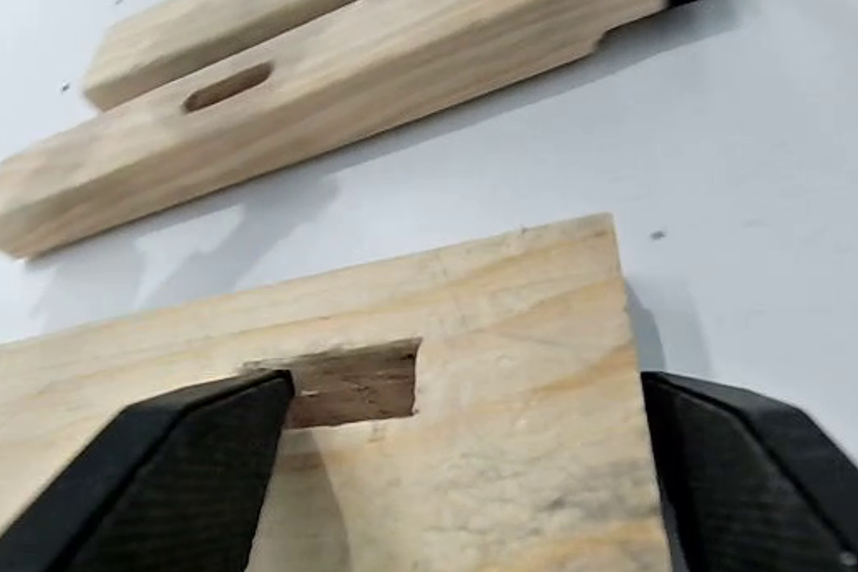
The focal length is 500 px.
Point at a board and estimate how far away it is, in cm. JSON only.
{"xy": [520, 5], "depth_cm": 12.7}
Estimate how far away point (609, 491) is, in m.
0.076
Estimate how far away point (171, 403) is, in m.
0.072
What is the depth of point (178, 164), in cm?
15.8
